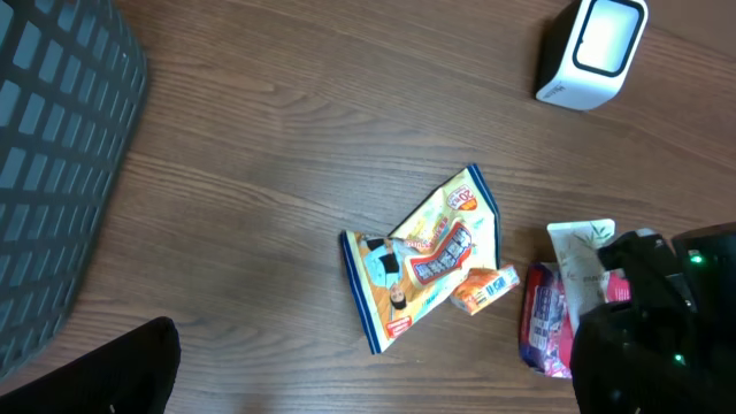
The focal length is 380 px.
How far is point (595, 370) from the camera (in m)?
0.079
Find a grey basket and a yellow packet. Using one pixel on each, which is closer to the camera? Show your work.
Grey basket: pixel (73, 58), depth ≈ 27.3 cm
Yellow packet: pixel (409, 266), depth ≈ 42.0 cm
Depths: 27.3 < 42.0
Answer: grey basket
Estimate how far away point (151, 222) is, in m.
0.419
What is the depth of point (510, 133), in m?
0.498
